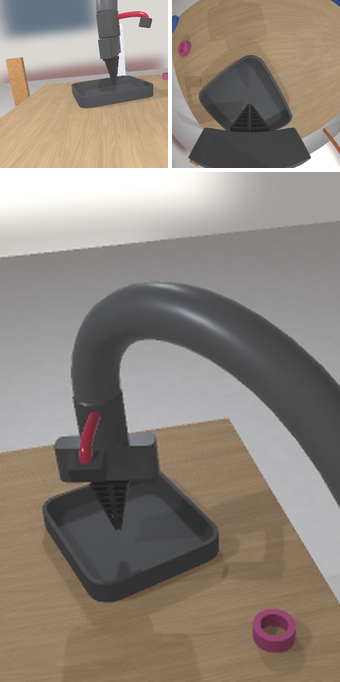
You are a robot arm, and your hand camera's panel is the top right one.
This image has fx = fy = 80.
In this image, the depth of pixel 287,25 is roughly 15.1 centimeters.
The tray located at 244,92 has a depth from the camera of 18.9 centimeters.
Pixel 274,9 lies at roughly 13.5 centimeters from the camera.
